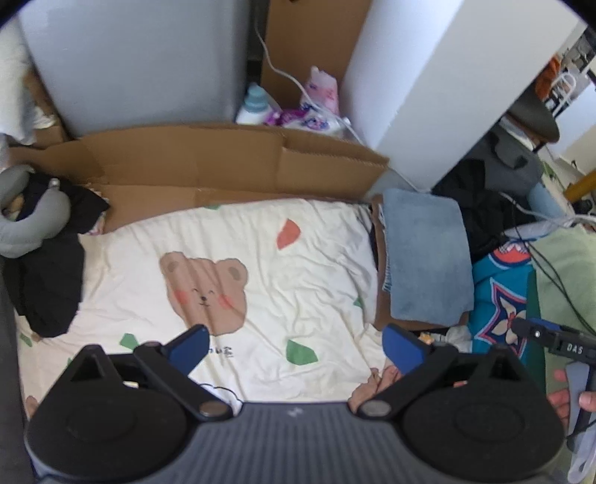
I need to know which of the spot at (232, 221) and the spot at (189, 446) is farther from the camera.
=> The spot at (232, 221)
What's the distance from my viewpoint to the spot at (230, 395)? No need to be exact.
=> Roughly 0.50 meters
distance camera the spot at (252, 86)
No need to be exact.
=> Roughly 0.53 meters
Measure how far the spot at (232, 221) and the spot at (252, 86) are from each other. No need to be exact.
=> Roughly 0.32 meters
